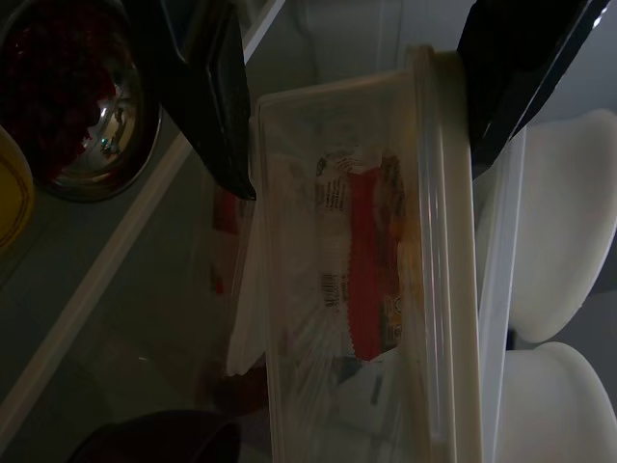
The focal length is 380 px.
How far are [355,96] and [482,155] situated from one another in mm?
38

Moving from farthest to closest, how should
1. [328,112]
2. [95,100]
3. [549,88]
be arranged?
[95,100]
[328,112]
[549,88]

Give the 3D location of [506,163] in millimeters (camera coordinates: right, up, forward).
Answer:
(105, 41, 202)

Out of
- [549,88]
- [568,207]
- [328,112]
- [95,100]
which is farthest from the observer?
[95,100]

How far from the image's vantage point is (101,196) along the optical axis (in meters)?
0.353

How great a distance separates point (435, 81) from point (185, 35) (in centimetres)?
5.0

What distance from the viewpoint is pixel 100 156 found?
0.355m

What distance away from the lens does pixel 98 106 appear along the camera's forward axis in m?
0.361

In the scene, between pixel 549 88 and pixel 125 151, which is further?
pixel 125 151

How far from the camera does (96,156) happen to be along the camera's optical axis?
35.3 cm

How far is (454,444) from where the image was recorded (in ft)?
0.284

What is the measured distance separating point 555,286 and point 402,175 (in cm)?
16.4

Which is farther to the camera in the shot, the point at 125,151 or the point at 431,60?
the point at 125,151

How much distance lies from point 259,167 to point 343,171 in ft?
0.080

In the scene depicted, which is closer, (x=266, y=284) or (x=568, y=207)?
(x=266, y=284)

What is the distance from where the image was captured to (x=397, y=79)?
0.095 metres

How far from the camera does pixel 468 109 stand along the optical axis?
8.1 centimetres

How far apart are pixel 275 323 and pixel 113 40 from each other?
360 mm

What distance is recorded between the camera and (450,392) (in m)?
0.087

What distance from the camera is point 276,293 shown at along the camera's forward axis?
0.124 m

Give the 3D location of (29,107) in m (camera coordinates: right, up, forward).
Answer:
(-0.232, 0.109, 0.311)

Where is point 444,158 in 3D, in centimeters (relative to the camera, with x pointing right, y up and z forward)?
(2.8, 1.7, 8.0)
